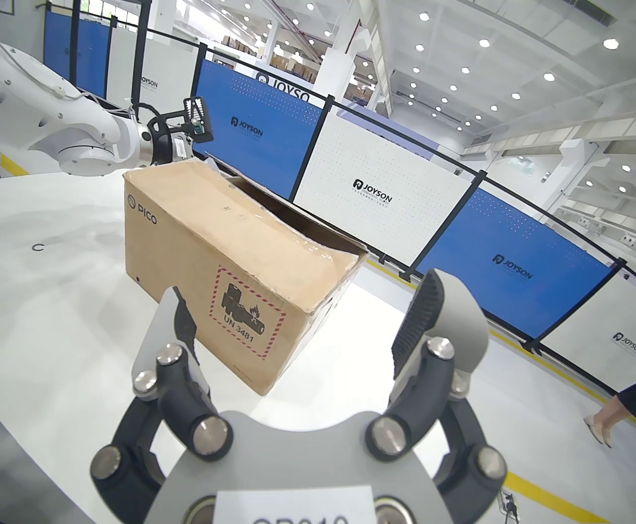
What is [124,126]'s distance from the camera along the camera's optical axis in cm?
36.4

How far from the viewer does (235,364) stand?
1.081ft

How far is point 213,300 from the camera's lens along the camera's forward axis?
0.975ft

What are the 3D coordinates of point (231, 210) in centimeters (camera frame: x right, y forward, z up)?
(-10.2, 31.3, 7.3)

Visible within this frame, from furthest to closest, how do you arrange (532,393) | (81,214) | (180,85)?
(180,85)
(532,393)
(81,214)

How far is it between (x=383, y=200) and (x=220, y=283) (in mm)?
2342

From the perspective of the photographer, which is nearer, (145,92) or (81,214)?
(81,214)

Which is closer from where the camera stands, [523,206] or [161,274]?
[161,274]

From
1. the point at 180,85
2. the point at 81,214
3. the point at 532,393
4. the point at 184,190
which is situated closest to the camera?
the point at 184,190

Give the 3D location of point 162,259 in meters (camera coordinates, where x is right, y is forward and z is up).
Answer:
(-0.194, 0.319, 0.010)

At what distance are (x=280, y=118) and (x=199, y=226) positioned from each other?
8.287ft

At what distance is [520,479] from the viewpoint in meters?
1.132

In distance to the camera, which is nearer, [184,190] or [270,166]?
[184,190]

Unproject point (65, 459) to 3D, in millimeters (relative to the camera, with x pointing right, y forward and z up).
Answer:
(-220, 202, -172)

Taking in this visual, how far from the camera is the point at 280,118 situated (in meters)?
2.346

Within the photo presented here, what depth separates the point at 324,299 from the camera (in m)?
0.258

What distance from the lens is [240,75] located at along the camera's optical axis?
2.290 m

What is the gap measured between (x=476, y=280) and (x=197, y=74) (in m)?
3.590

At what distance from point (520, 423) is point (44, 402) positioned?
2.207 m

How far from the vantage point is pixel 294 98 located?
223.2 cm

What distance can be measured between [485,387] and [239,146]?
3078 mm

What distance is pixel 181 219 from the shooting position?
27.5 cm

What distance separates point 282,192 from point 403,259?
4.934ft
